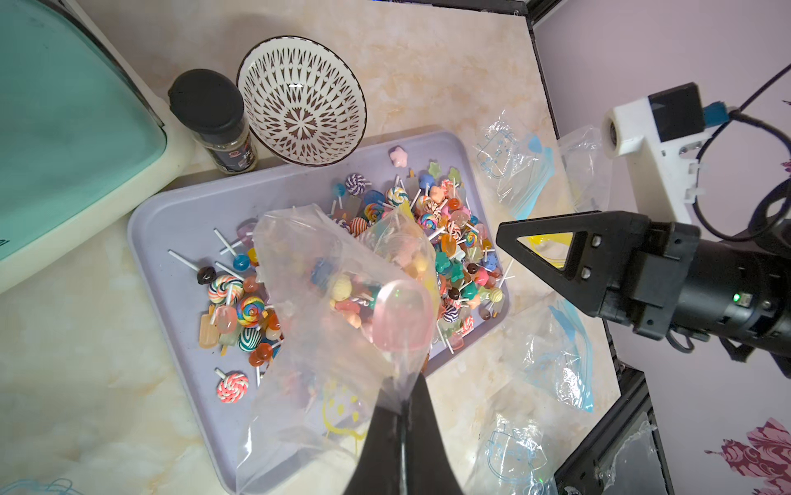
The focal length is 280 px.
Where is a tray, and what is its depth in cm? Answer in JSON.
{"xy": [174, 220], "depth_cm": 24.8}
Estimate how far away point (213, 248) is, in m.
0.259
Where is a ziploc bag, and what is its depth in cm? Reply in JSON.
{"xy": [548, 351], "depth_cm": 40.0}
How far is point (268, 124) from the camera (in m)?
0.275
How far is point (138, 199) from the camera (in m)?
0.229
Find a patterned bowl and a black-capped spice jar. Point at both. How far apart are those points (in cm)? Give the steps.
Patterned bowl: pixel (298, 85), depth ≈ 28.8 cm
Black-capped spice jar: pixel (207, 104), depth ≈ 17.9 cm
Difference across the image ≈ 7.1 cm
Depth difference = 28.8 − 17.9 = 10.9 cm
Distance = √(difference across the image² + depth difference²) = √(7.1² + 10.9²) = 13.0 cm
